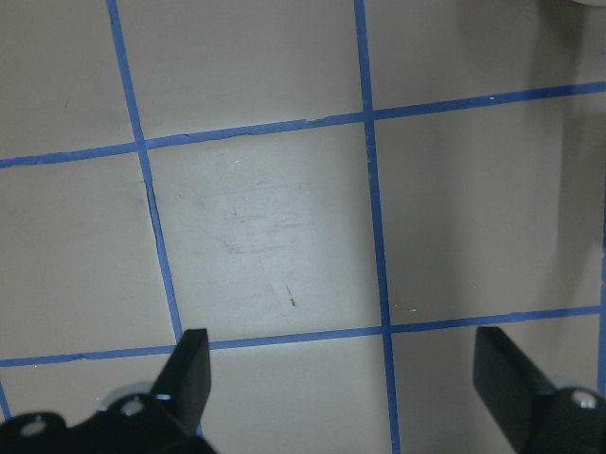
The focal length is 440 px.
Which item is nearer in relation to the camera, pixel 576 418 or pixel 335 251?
pixel 576 418

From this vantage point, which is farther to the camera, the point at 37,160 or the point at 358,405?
the point at 358,405

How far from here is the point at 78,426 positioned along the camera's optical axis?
0.314ft

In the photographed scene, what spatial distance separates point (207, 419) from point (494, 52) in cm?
51.8

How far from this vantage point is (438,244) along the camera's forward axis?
0.476 meters

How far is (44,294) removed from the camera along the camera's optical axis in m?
0.509

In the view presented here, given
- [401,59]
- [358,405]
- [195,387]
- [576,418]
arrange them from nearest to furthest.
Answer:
[576,418] → [195,387] → [401,59] → [358,405]

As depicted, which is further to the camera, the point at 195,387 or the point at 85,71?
the point at 85,71

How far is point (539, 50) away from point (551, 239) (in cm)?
19.3

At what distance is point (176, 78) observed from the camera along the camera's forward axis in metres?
0.447

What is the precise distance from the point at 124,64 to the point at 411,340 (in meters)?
0.425

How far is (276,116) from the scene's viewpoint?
452 mm

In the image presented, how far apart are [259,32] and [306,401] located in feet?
1.354

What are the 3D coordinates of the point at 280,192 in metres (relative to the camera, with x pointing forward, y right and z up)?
(0.470, -0.032, 0.035)

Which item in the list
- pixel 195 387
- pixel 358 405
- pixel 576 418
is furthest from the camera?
pixel 358 405

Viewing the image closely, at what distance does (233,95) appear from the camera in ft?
1.473

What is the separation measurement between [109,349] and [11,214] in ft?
0.615

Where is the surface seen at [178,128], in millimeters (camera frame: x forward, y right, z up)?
(459, -137, 101)

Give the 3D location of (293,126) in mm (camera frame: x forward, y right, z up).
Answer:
(454, -18, 102)

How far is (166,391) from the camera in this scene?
0.349 feet

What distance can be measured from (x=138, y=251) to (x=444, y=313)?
1.140ft

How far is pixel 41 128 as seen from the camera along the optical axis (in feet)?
1.523

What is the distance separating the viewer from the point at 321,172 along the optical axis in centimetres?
46.4
